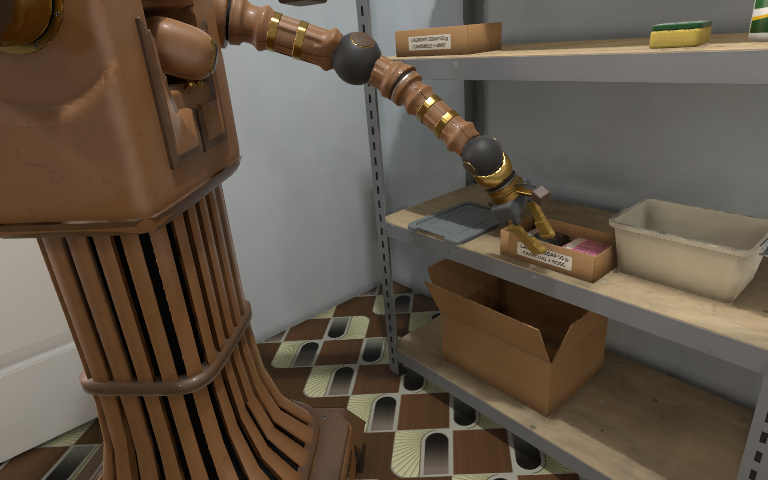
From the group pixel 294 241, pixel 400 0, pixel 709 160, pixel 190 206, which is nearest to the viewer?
pixel 190 206

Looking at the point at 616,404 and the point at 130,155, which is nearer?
the point at 130,155

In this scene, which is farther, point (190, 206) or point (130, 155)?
point (190, 206)

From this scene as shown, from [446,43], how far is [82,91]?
0.704 meters

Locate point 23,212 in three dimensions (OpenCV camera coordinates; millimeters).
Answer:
(-433, -33, 588)

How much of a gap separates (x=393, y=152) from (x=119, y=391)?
4.137ft

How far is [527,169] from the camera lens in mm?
1373

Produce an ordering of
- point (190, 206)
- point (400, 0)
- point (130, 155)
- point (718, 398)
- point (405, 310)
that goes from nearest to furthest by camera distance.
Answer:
point (130, 155) < point (190, 206) < point (718, 398) < point (400, 0) < point (405, 310)

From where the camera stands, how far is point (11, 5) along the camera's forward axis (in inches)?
17.73

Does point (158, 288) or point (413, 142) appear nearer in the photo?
point (158, 288)

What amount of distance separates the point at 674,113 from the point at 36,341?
161.7 centimetres

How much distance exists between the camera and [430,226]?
120.3 centimetres

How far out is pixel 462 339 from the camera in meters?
1.281

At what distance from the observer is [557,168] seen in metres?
1.301

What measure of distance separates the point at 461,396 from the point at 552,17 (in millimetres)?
968

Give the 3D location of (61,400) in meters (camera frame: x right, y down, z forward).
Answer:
(-0.874, 0.435, 1.327)

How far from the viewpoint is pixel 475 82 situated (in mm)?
1407

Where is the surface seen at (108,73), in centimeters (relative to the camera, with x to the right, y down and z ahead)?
(-29.5, -17.8, 52.4)

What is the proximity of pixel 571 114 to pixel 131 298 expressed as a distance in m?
1.059

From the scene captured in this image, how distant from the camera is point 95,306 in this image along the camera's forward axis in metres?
0.685

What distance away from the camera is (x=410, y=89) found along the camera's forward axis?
2.912ft

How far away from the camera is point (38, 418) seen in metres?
1.301

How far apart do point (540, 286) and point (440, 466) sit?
0.516 m
